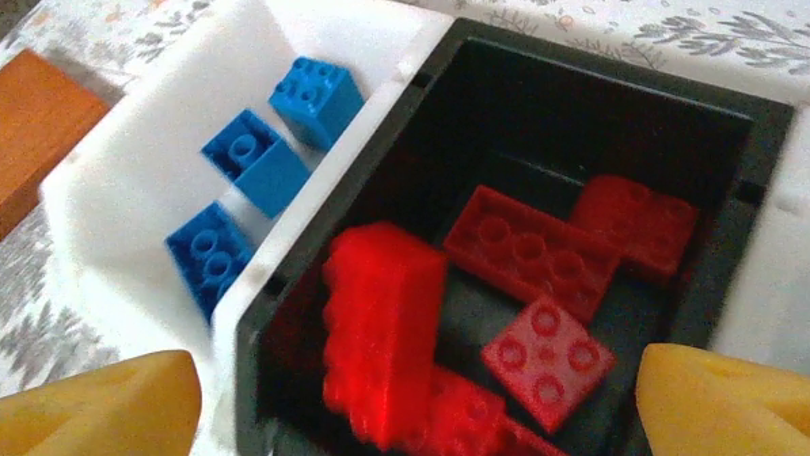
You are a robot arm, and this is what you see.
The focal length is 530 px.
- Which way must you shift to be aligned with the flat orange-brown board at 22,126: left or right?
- left
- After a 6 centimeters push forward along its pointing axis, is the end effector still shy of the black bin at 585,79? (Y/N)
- Y
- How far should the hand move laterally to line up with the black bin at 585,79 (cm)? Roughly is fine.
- right: 6 centimeters
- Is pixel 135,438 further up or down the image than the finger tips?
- down
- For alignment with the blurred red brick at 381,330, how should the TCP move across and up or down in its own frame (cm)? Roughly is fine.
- left: 1 centimeter / down: 4 centimeters
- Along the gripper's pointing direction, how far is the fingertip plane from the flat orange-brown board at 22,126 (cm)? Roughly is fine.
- ~26 centimeters
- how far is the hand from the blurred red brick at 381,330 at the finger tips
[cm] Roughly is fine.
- ~7 centimeters
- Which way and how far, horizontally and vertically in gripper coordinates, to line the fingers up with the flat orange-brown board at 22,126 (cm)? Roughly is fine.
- left: 25 centimeters / down: 5 centimeters
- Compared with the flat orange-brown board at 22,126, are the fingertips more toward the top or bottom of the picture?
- bottom
